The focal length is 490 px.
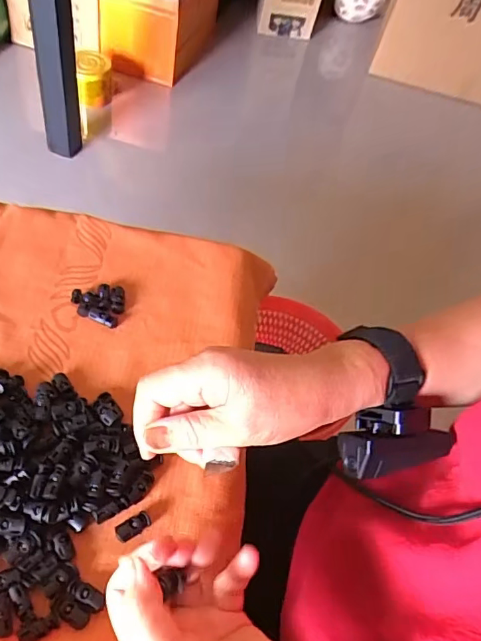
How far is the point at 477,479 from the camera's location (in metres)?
0.30

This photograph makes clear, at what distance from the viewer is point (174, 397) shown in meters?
0.29

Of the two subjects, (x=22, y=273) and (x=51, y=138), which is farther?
(x=51, y=138)

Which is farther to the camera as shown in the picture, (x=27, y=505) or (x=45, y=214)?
(x=45, y=214)

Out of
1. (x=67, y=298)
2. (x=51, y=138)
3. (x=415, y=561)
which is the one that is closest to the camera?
(x=415, y=561)

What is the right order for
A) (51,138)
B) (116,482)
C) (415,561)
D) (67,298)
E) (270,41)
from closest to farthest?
1. (415,561)
2. (116,482)
3. (67,298)
4. (51,138)
5. (270,41)

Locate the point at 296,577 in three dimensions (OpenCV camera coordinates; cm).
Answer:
(4.2, 20.0, 36.4)

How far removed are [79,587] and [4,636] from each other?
56 millimetres

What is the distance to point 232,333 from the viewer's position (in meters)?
0.49

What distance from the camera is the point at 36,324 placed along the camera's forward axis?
0.45m

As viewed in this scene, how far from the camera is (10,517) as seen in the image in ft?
1.01

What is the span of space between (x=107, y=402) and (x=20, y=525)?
124mm

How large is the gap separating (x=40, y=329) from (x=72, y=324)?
0.099 ft

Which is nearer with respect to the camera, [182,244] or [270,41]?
[182,244]

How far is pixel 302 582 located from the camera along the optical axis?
1.164 ft

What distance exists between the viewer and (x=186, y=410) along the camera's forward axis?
301 mm

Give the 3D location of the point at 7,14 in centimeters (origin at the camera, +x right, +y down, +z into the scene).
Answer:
(-73.5, -91.8, 160.6)

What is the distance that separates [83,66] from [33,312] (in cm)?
144.5

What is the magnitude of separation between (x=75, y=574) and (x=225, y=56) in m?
2.05

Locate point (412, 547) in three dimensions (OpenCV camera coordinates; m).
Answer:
(0.103, 0.142, 0.304)

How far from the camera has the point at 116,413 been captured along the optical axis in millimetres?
383

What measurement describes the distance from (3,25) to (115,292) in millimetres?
1555

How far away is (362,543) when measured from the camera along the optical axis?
338mm
